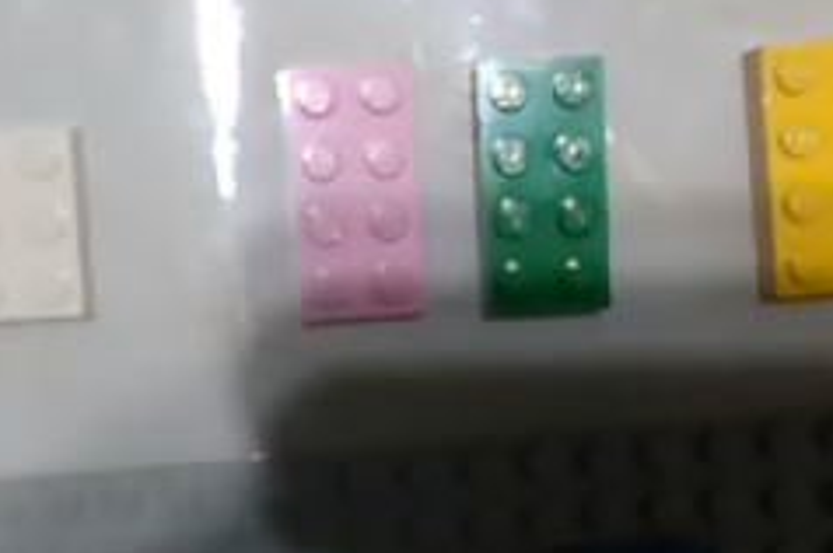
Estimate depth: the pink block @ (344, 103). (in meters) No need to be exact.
0.20 m

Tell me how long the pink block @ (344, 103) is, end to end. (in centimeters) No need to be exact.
3 cm

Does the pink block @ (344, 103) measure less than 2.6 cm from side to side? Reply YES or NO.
YES

